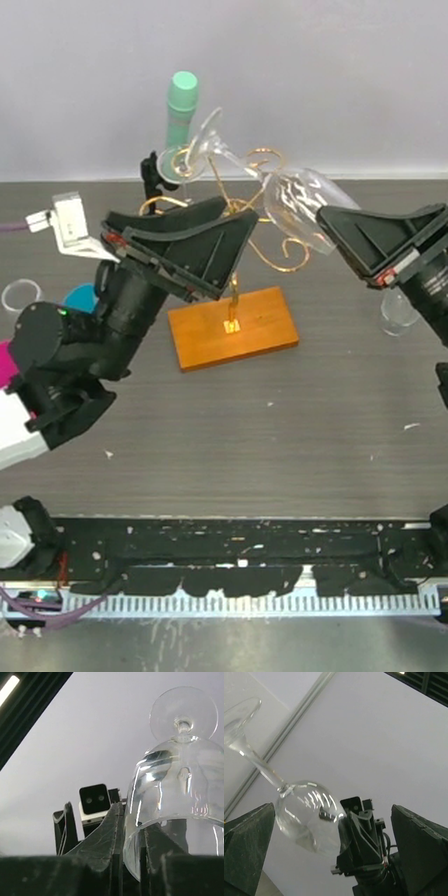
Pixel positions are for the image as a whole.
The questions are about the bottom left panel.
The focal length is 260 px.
Input: i need the depth for the spot at <25, 827>
Give it in millimetres. A rough figure will do. Number only.
Output: 883
Input: The spot at <18, 764> is how far from the camera? Give it in millimetres. A rough figure will do. Number only.
Output: 886
Input: Say which is more distant from the camera: the spot at <51, 673> or the spot at <13, 827>.
Output: spot at <51, 673>
